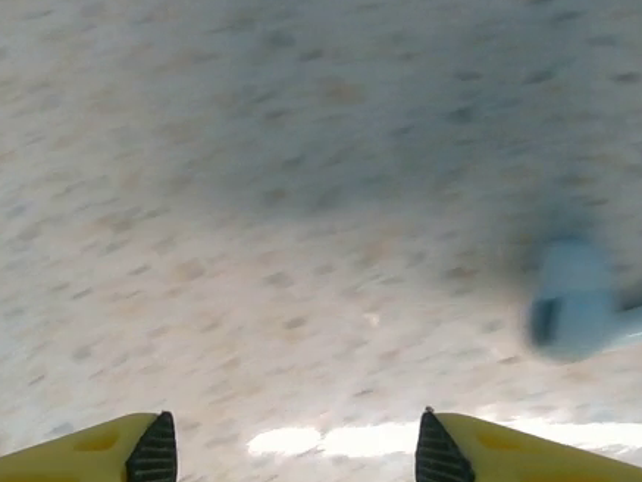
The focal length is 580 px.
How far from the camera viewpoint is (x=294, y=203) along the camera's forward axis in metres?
0.125

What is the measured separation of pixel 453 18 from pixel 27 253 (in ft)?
0.395

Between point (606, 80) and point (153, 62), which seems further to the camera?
point (153, 62)

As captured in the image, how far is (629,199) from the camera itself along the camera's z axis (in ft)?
0.352

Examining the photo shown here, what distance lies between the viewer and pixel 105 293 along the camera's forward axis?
14.6 centimetres

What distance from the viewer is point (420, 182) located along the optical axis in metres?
0.117

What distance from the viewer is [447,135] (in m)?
0.113

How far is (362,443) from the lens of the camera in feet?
0.446

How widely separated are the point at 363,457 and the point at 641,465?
5.7 centimetres

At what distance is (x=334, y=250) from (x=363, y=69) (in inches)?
1.50

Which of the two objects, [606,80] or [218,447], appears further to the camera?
[218,447]

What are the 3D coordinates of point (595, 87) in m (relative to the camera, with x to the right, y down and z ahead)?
(0.049, -0.027, 0.104)

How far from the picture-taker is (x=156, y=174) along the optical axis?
133mm

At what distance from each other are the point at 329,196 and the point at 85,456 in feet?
0.230

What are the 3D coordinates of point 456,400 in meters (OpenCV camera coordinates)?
(0.029, 0.034, 0.127)

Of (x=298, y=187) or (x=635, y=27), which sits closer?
(x=635, y=27)

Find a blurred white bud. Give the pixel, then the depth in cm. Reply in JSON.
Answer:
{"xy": [579, 310], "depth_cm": 11.3}

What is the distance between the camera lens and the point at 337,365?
0.133m
